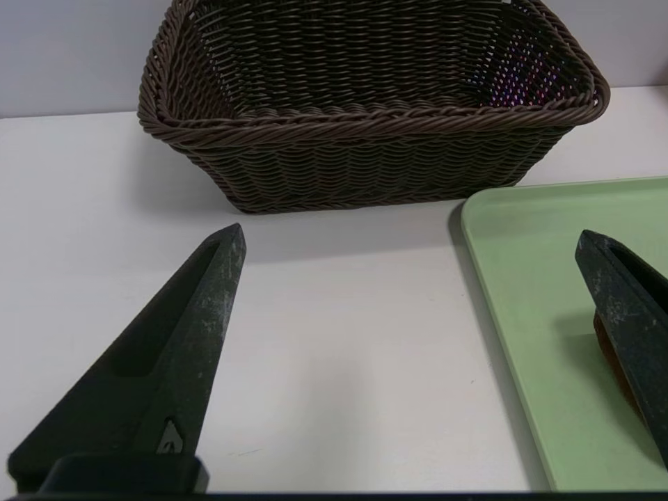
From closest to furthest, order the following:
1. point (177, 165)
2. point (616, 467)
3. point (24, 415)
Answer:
1. point (616, 467)
2. point (24, 415)
3. point (177, 165)

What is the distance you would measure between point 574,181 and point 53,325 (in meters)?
0.39

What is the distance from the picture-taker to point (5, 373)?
279mm

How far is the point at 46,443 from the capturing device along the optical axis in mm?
64

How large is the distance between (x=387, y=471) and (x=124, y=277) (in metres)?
0.22

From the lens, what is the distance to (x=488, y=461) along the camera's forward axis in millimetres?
226

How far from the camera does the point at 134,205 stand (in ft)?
1.23

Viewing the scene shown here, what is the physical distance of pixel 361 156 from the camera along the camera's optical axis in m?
0.30

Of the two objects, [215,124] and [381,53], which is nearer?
[215,124]

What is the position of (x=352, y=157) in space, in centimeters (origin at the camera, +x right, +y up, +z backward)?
(1.3, 6.1, -29.8)

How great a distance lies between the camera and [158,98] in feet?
0.93

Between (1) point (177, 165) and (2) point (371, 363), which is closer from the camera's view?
(2) point (371, 363)

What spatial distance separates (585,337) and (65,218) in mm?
386

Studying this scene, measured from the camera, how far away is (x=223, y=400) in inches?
10.19

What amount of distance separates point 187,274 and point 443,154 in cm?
23.8

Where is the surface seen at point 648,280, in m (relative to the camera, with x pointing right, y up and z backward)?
(0.067, -0.006, -0.089)

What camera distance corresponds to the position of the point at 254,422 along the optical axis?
249 mm

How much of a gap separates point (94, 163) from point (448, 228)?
1.022 feet

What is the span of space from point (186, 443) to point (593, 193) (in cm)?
36.3

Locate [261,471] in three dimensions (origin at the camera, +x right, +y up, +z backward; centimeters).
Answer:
(-3.6, -11.3, -23.2)

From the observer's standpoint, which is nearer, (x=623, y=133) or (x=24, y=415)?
(x=24, y=415)

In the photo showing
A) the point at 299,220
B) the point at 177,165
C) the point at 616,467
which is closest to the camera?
the point at 616,467

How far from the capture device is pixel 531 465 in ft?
0.73
